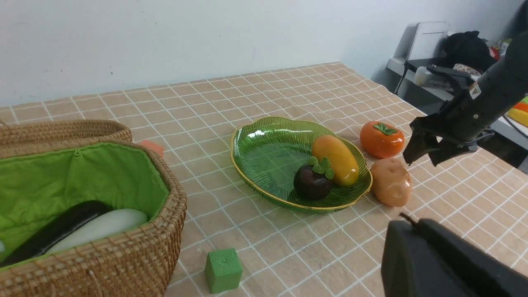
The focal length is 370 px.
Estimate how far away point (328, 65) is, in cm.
116.9
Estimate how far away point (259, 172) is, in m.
0.670
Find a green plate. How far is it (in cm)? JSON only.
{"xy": [272, 142], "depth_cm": 72.2}
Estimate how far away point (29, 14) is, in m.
0.605
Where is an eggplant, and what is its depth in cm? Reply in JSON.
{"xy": [92, 208], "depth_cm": 43.4}
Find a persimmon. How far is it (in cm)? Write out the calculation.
Pixel: (382, 138)
Edges: (376, 157), (387, 124)
Span in pixels = √((387 - 376)² + (157 - 124)²) = 35 px
True span ≈ 7.1 cm
Depth = focal length · true span / span in pixels = 370 · 7.1 / 35 = 75.1 cm
